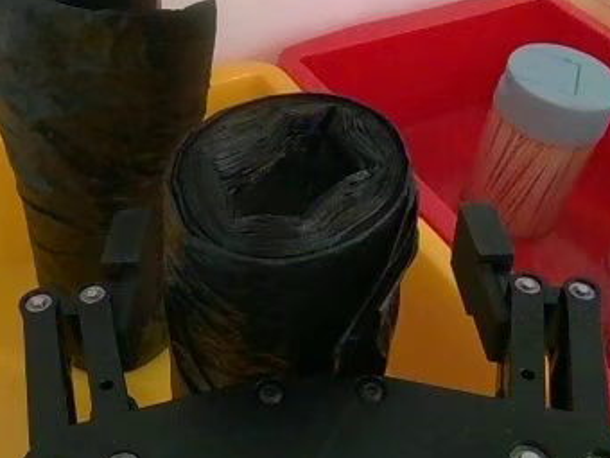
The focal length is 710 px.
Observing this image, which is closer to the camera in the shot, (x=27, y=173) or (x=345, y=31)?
(x=27, y=173)

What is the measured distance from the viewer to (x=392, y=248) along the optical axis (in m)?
0.120

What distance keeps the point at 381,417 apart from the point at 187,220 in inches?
1.74

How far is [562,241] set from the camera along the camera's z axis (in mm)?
359

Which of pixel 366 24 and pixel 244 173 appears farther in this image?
pixel 366 24

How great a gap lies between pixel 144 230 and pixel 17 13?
0.189 feet

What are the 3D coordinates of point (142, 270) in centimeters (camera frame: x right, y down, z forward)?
(-3.7, 0.9, 16.0)

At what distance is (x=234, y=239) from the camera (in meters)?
0.110

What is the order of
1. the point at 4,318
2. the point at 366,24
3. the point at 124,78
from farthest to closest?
the point at 366,24 > the point at 4,318 > the point at 124,78

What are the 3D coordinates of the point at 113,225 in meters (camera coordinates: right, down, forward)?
(-0.045, -0.001, 0.166)

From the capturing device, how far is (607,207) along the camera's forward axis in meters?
0.382

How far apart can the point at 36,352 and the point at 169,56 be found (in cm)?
7.3

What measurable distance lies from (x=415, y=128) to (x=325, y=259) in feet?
0.998

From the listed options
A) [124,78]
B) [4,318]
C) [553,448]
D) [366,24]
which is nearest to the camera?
[553,448]

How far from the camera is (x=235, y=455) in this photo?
0.366 ft

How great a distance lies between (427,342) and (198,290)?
0.488 ft

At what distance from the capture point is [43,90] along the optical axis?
0.558 ft

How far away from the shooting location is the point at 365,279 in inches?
4.59

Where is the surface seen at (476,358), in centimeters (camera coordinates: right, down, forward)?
(5.5, 4.1, 23.4)

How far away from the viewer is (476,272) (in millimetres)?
163

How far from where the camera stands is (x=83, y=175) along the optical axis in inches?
7.55

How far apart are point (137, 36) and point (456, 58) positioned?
265 millimetres

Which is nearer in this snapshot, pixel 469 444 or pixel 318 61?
pixel 469 444
